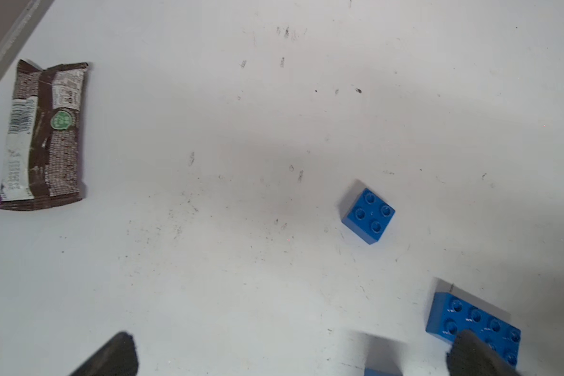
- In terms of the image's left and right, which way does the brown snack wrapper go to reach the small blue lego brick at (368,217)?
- right
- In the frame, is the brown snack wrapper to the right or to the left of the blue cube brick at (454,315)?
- left
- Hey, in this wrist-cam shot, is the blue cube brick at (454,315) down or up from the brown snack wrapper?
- down
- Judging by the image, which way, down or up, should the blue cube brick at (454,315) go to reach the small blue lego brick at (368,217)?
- up
